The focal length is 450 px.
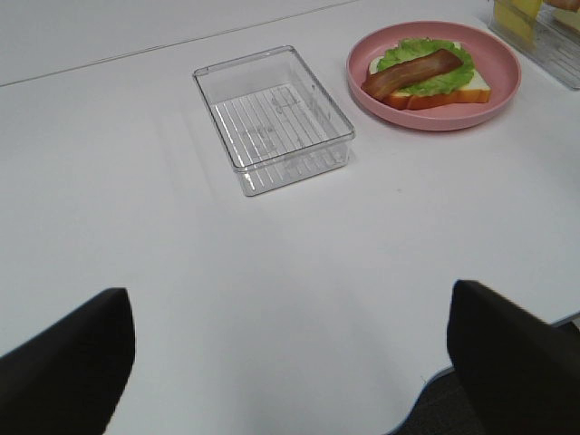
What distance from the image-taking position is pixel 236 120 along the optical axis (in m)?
0.561

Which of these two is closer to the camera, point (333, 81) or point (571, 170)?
point (571, 170)

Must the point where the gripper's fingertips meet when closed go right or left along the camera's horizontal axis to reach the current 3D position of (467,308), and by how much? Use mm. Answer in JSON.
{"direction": "right", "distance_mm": 44}

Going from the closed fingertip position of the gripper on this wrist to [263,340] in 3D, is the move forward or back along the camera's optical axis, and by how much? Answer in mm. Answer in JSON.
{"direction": "forward", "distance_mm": 252}

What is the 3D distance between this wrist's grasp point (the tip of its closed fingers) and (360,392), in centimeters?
25.5

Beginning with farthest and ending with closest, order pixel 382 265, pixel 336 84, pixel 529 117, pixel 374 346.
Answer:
pixel 336 84 > pixel 529 117 > pixel 382 265 > pixel 374 346

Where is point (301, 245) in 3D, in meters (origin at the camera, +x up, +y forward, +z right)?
(-0.046, 0.433, 0.013)

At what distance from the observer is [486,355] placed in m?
0.102

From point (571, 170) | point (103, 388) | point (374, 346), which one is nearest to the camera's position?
point (103, 388)

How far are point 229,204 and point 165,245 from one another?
3.05 inches

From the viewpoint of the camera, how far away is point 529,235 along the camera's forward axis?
0.426 m

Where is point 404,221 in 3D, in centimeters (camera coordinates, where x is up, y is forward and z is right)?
(-2.4, 44.4, 11.6)

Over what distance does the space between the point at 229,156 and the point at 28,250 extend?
8.64 inches

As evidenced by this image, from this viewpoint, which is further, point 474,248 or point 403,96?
point 403,96

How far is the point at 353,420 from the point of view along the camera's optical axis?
329mm

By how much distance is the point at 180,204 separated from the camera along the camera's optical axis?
476 millimetres

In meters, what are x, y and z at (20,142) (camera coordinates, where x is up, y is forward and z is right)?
(0.068, 0.556, -0.330)

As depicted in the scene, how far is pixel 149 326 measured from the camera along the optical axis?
38.7 centimetres

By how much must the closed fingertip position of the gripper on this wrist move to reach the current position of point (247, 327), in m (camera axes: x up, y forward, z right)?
(-0.079, 0.260, -0.034)

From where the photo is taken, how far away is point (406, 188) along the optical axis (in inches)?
18.64

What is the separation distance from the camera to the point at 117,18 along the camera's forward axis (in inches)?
29.57

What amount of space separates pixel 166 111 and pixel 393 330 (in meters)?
0.391

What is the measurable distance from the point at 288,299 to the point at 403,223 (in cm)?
13.9

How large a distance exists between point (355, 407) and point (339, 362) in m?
0.035

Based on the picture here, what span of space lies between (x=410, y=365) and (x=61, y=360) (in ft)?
1.043

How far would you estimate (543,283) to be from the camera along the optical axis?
39.2cm

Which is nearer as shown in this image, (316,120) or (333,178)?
(333,178)
